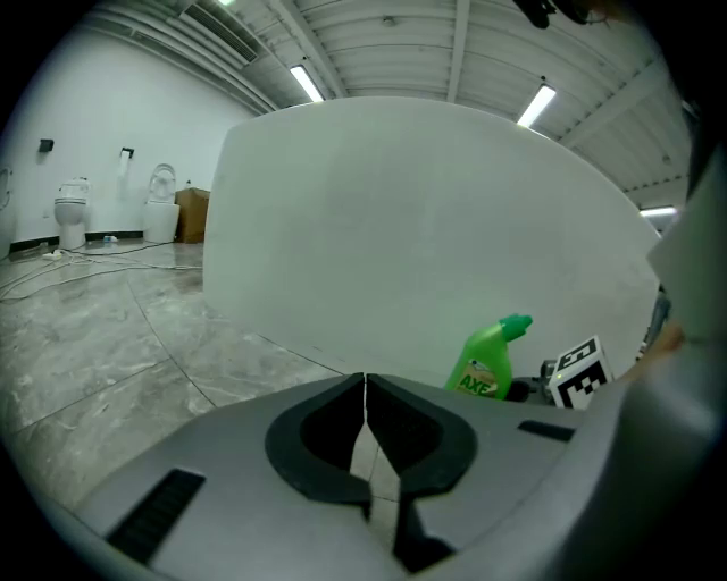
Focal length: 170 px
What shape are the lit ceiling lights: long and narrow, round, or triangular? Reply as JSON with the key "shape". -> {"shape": "long and narrow"}
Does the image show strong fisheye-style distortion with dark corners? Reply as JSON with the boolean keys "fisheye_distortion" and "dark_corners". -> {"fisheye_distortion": true, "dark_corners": true}
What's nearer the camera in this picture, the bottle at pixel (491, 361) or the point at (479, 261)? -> The bottle at pixel (491, 361).
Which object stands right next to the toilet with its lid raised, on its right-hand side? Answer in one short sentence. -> A brown cardboard box is next to the toilet with the raised lid.
